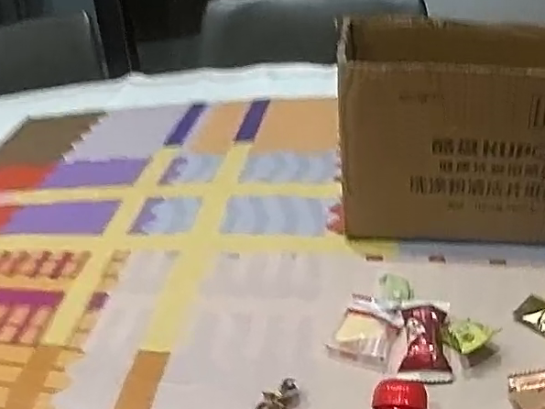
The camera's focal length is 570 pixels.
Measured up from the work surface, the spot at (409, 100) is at 0.129 m.
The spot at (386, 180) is 0.063 m above the work surface.
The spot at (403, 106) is 0.125 m above the work surface.
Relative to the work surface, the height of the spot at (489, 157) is 0.086 m.
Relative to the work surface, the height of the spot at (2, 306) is 0.000 m.
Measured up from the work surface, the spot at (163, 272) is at 0.000 m.
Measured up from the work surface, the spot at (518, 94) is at 0.138 m.
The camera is 0.277 m above the work surface.
